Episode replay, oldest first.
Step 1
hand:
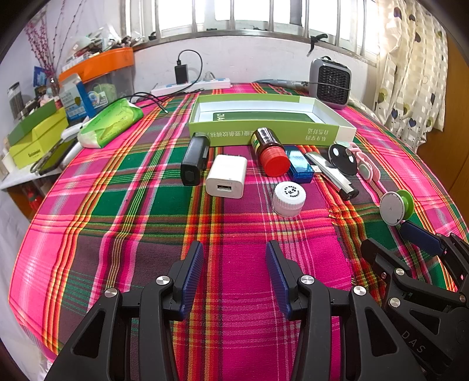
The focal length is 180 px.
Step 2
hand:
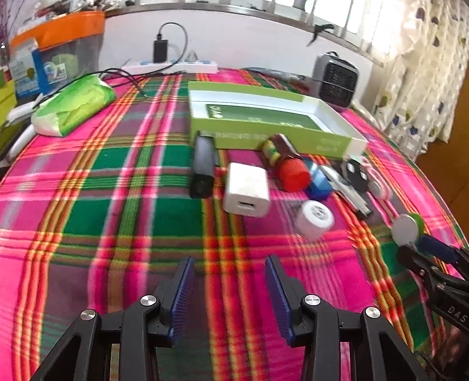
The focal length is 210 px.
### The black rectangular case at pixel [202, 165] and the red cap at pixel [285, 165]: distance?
Around 0.073 m, point to point.

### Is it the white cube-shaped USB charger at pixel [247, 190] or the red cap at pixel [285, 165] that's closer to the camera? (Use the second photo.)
the white cube-shaped USB charger

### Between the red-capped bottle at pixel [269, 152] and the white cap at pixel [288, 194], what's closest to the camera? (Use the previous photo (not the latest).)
The white cap, it seems.

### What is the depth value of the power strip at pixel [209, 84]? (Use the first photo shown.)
Close to 0.467 m.

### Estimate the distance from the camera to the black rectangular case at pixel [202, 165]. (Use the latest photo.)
That's 0.155 m.

